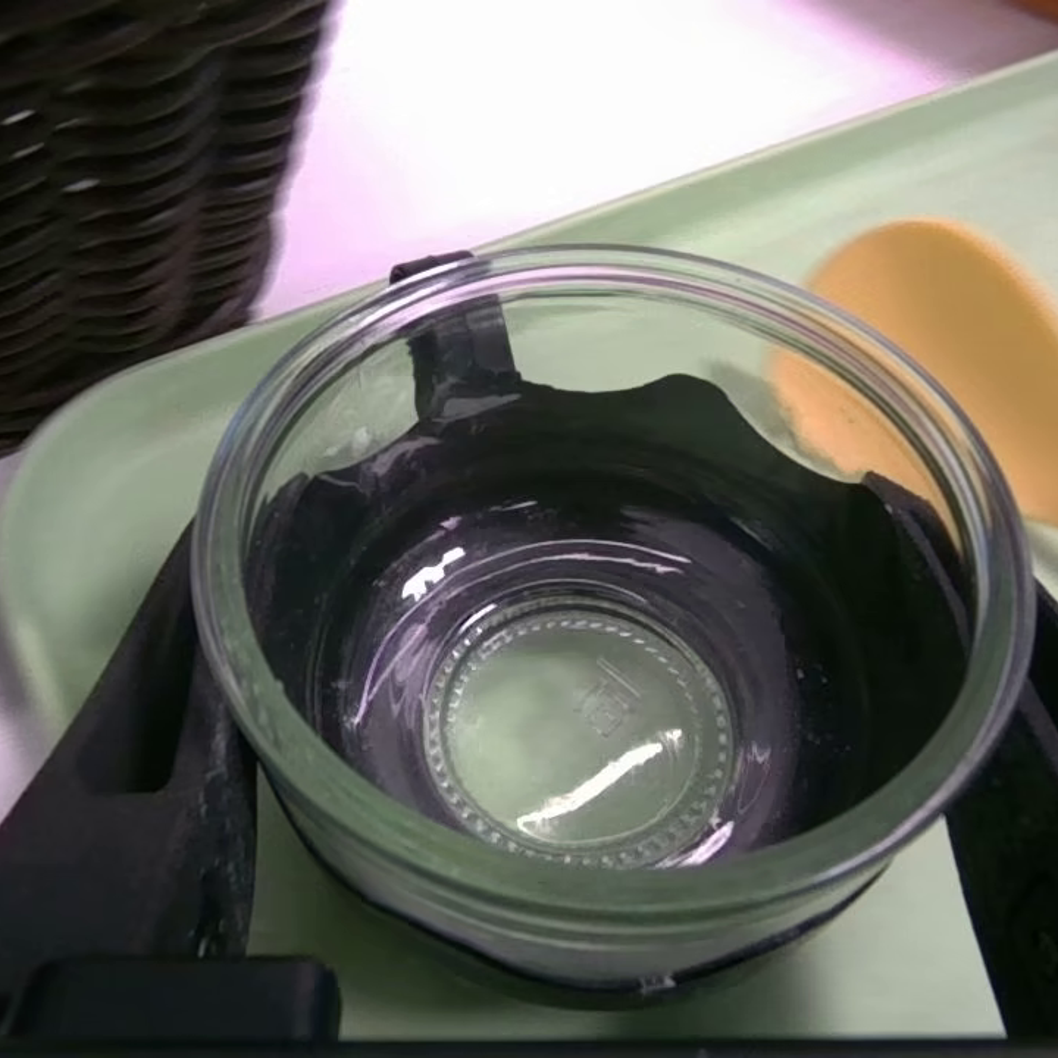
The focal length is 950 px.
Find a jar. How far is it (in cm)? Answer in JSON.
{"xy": [616, 891], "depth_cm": 7.2}
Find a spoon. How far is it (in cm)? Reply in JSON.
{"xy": [930, 284], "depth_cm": 15.8}
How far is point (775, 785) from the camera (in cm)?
11.0
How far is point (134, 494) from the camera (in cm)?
15.6
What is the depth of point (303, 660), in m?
0.108
